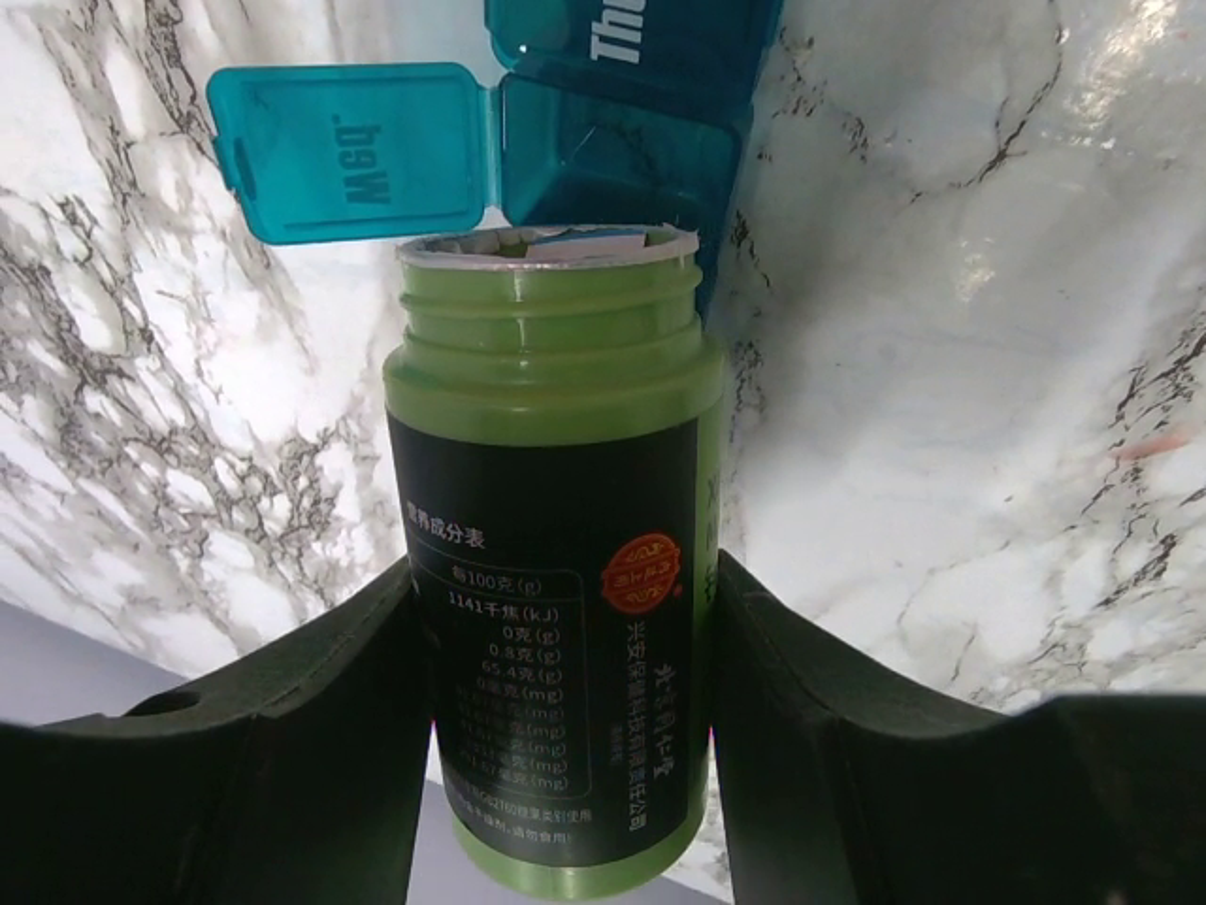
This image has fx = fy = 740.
<question>Is the black label thinner than 2.5 cm in width?
A: Yes
B: No</question>
<answer>B</answer>
<question>is the black label down or up from the long teal-blue plastic pill organizer seen at (622, 142) in the photo? select one
A: up
B: down</question>
<answer>B</answer>
